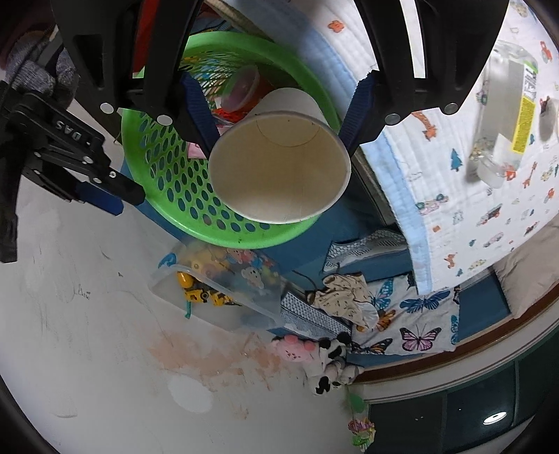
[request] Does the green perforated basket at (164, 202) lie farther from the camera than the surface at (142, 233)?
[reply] no
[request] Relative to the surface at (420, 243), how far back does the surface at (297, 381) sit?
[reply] 26.1 in
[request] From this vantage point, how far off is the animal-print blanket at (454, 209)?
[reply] 8.8 in
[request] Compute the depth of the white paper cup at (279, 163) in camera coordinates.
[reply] 5.9 in
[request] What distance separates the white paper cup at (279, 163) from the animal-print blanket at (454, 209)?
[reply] 10.0 in
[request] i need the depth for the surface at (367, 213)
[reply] 24.8 in
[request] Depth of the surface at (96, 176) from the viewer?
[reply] 4.4 in
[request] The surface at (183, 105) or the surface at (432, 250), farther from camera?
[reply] the surface at (432, 250)
